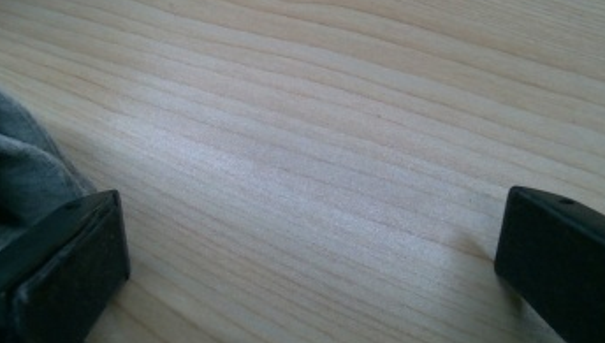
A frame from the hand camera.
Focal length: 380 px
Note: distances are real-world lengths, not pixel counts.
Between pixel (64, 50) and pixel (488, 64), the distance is fourteen centimetres.
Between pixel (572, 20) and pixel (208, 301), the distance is sixteen centimetres.
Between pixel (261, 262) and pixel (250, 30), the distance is eight centimetres.
